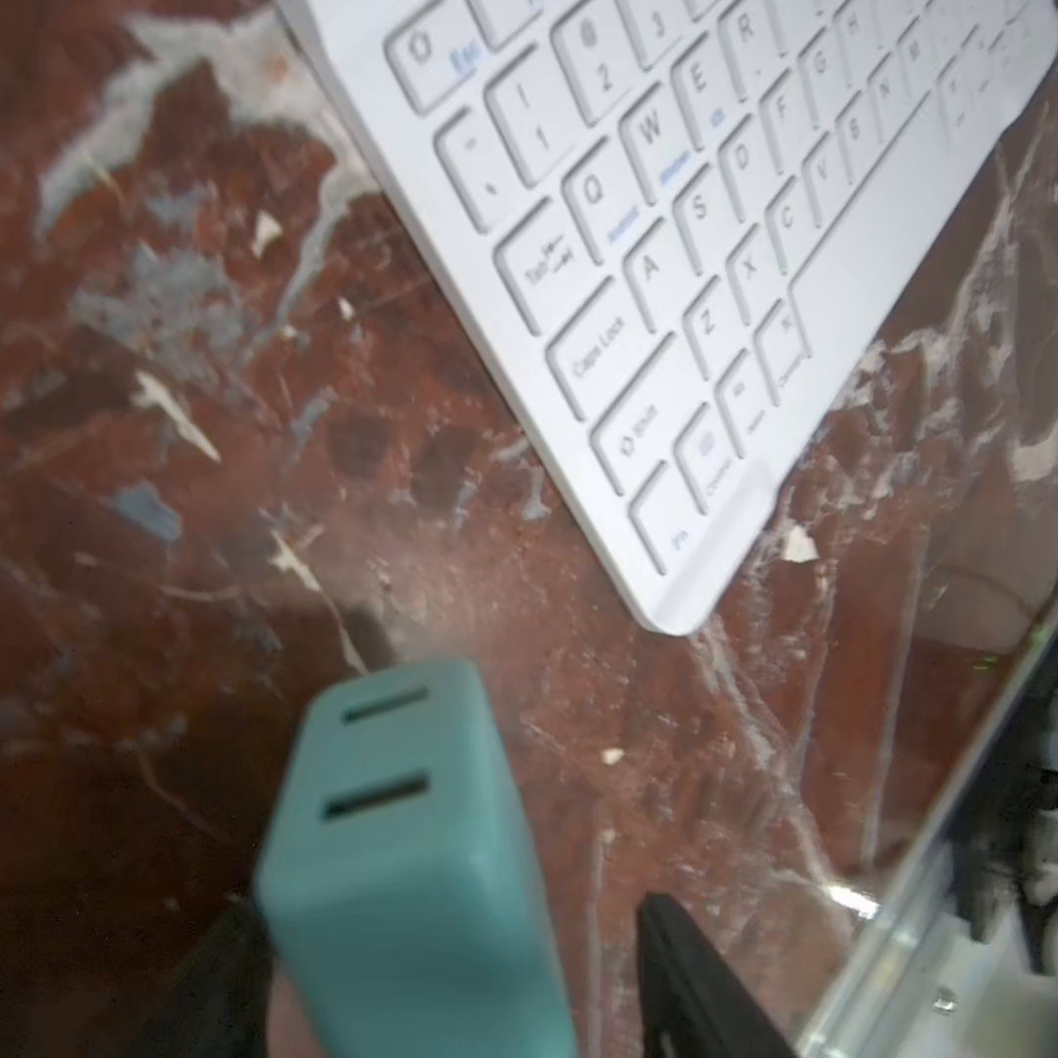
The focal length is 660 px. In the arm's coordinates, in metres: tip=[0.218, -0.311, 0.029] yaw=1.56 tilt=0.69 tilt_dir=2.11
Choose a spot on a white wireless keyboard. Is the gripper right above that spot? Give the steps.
White wireless keyboard: at (676, 155)
Where the gripper would land: (451, 928)
Offset right in the image ~ 0.058 m
Offset up in the image ~ 0.114 m
Image right, in the arm's axes = (cos(yaw), sin(yaw)) = (cos(1.56), sin(1.56)) = (0.011, 1.000)
Image up, in the arm's axes = (-sin(yaw), cos(yaw)) = (-1.000, 0.011)
Move = offset right * image right + offset up * image up = 0.058 * (0.011, 1.000) + 0.114 * (-1.000, 0.011) = (-0.113, 0.059) m
New position = tip + move = (0.218, -0.311) + (-0.113, 0.059) = (0.105, -0.252) m
Distance to move = sqrt((-0.113)**2 + 0.059**2) = 0.127 m
Lined up (within 0.02 m)? 0.127 >= 0.02, so no
